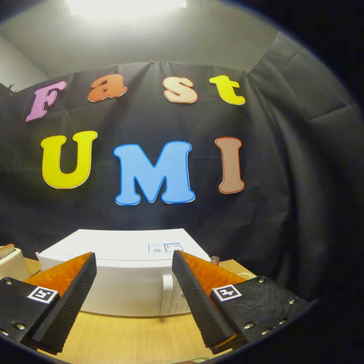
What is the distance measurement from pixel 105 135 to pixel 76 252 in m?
0.56

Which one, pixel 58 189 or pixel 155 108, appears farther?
pixel 155 108

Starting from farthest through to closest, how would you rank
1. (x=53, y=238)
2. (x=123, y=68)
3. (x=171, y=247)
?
(x=123, y=68) > (x=53, y=238) > (x=171, y=247)

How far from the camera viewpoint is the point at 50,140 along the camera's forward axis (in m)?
0.57

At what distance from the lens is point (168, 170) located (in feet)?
2.18

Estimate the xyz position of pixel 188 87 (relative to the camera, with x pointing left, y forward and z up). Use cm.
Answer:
(-7.6, 74.0, 56.4)

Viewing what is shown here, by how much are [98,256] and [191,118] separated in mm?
708

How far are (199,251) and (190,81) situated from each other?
2.910ft

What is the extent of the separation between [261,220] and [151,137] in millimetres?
673

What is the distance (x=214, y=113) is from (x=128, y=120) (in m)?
0.41

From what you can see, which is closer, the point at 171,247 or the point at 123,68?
the point at 171,247

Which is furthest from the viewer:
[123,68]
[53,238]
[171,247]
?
[123,68]

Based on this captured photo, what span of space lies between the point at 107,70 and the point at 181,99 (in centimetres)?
50.9

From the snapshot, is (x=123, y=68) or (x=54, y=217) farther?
(x=123, y=68)

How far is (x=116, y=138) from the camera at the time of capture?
643 mm

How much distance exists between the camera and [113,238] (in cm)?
42.2

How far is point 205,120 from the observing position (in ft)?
2.37

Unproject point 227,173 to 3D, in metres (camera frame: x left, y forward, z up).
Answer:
(-0.204, 0.721, 0.043)

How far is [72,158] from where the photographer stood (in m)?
0.59

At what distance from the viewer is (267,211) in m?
0.73

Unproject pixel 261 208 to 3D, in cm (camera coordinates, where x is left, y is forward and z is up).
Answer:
(-39.6, 73.6, -13.7)

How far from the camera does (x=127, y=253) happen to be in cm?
32.6

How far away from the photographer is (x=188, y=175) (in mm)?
680
